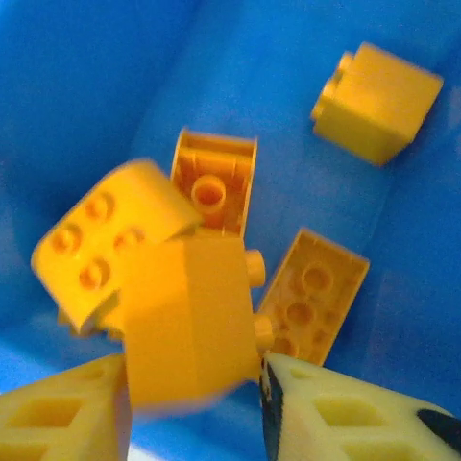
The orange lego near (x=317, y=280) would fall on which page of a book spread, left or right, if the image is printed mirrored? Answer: left
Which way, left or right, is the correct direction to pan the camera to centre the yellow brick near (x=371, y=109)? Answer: right
